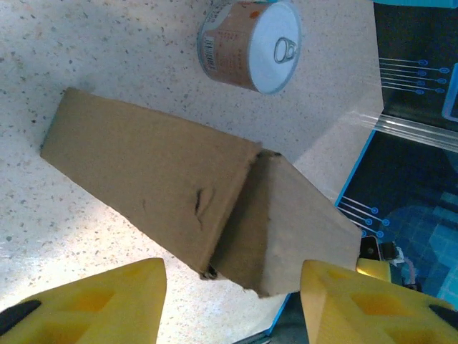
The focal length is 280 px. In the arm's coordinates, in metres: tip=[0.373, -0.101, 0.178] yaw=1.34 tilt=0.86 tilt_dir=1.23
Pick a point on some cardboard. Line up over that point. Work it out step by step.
Cardboard: pixel (220, 200)
Going straight down, the gripper lands at: (176, 232)
Error right in the image: about 0.011 m
Error up in the image: about 0.017 m
Image right, in the arm's axes = (cos(yaw), sin(yaw)) = (cos(1.34), sin(1.34)) = (0.229, 0.973)
Image up, in the arm's axes = (-sin(yaw), cos(yaw)) = (-0.973, 0.229)
Move = error right * image right + error up * image up = 0.011 * (0.229, 0.973) + 0.017 * (-0.973, 0.229) = (-0.014, 0.015) m
Goal = tip + move = (0.373, -0.101) + (-0.014, 0.015) = (0.359, -0.086) m
Distance to move = sqrt((-0.014)^2 + 0.015^2) = 0.021 m
Already lined up (within 0.02 m)? 0.021 >= 0.02, so no
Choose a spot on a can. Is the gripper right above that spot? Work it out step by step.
Can: pixel (248, 41)
Going straight down, the gripper lands at: (176, 232)
Error right in the image: about 0.138 m
Error up in the image: about 0.051 m
Image right, in the arm's axes = (cos(yaw), sin(yaw)) = (cos(1.34), sin(1.34)) = (0.229, 0.973)
Image up, in the arm's axes = (-sin(yaw), cos(yaw)) = (-0.973, 0.229)
Move = error right * image right + error up * image up = 0.138 * (0.229, 0.973) + 0.051 * (-0.973, 0.229) = (-0.018, 0.146) m
Goal = tip + move = (0.373, -0.101) + (-0.018, 0.146) = (0.355, 0.045) m
Distance to move = sqrt((-0.018)^2 + 0.146^2) = 0.147 m
Lined up (within 0.02 m)? 0.147 >= 0.02, so no
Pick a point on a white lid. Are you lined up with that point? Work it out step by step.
White lid: pixel (277, 32)
Going straight down, the gripper lands at: (176, 232)
Error right in the image: about 0.173 m
Error up in the image: about 0.054 m
Image right, in the arm's axes = (cos(yaw), sin(yaw)) = (cos(1.34), sin(1.34)) = (0.229, 0.973)
Image up, in the arm's axes = (-sin(yaw), cos(yaw)) = (-0.973, 0.229)
Move = error right * image right + error up * image up = 0.173 * (0.229, 0.973) + 0.054 * (-0.973, 0.229) = (-0.013, 0.181) m
Goal = tip + move = (0.373, -0.101) + (-0.013, 0.181) = (0.360, 0.080) m
Distance to move = sqrt((-0.013)^2 + 0.181^2) = 0.181 m
Lined up (within 0.02 m)? 0.181 >= 0.02, so no
